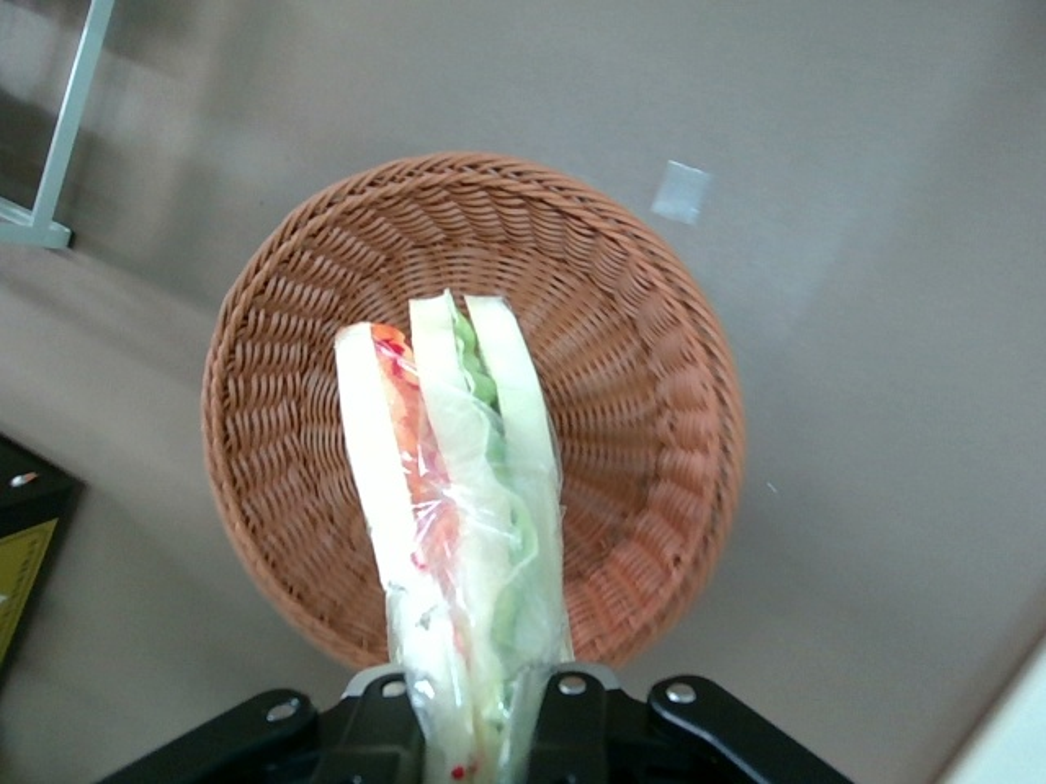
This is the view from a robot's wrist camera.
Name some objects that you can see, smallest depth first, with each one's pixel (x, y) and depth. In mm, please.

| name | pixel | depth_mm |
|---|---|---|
| clear tape piece | [682, 191] | 356 |
| brown wicker basket | [633, 361] | 360 |
| light blue metal frame | [35, 226] | 389 |
| black and yellow box | [38, 500] | 399 |

